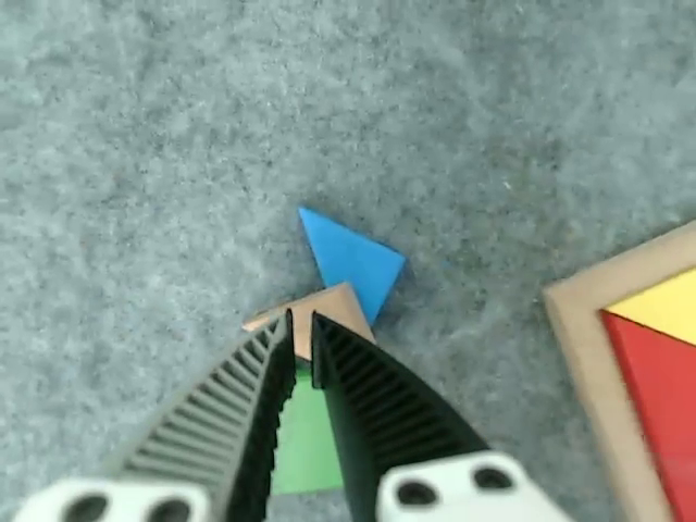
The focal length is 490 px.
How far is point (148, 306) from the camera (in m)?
0.139
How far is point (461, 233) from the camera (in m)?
0.139
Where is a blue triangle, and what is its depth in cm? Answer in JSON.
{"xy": [353, 264], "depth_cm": 13.7}
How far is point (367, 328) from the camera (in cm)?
13.0
